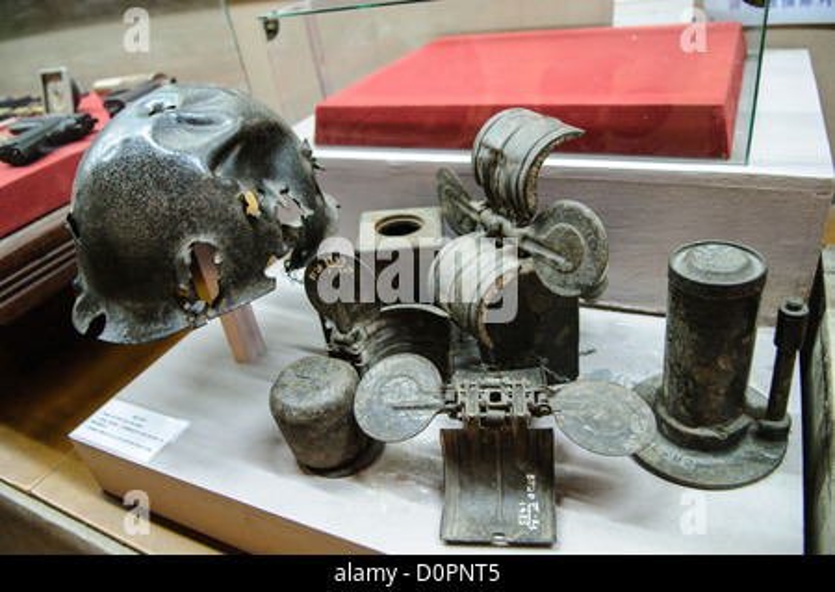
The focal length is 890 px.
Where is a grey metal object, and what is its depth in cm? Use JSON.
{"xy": [500, 440], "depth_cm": 72.1}
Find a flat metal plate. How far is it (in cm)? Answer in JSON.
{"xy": [498, 487], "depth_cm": 71.8}
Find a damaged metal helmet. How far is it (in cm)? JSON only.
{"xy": [188, 206], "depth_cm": 70.5}
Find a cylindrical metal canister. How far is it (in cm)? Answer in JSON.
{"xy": [711, 331], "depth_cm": 66.9}
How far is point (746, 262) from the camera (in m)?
0.656
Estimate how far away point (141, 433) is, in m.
0.842
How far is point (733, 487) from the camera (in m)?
0.702
